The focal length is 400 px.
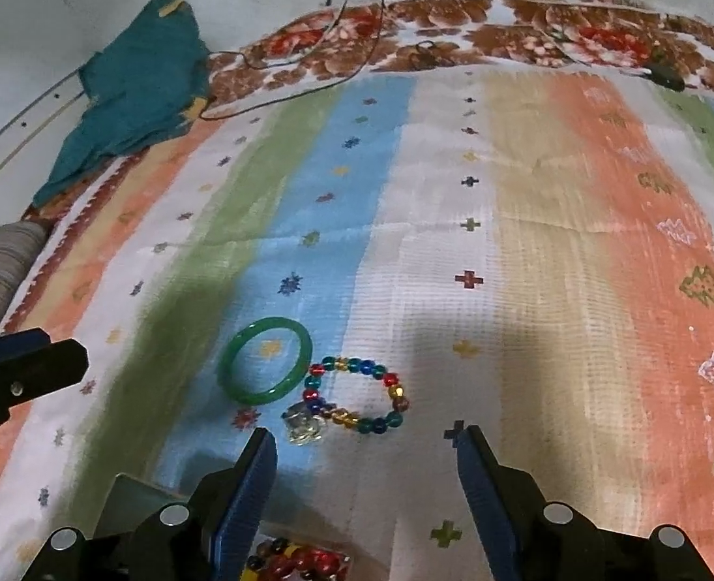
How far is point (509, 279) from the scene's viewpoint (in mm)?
269

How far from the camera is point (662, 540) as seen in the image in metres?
0.05

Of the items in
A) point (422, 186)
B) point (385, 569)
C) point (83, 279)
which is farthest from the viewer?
point (83, 279)

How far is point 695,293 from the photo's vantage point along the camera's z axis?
22.0 centimetres

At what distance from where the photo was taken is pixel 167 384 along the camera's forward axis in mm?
287

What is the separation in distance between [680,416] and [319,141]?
478 millimetres

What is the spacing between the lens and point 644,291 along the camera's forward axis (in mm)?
234

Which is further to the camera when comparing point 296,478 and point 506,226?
point 506,226

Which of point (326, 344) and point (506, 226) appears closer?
point (326, 344)

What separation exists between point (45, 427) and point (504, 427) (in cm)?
39.9

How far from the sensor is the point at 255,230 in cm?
39.3

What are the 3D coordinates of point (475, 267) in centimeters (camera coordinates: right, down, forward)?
(8.5, -1.8, 28.4)

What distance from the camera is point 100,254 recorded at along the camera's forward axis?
46.9 cm

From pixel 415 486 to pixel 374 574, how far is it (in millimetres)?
54

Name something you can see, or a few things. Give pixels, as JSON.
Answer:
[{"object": "clear charm", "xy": [303, 424]}, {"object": "green bangle", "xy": [265, 369]}, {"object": "multicoloured bead bracelet", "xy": [367, 394]}]

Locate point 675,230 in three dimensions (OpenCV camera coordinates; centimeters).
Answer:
(26.7, -6.1, 26.0)

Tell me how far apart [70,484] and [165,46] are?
101.9 centimetres

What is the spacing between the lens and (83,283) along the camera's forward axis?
1.437 ft
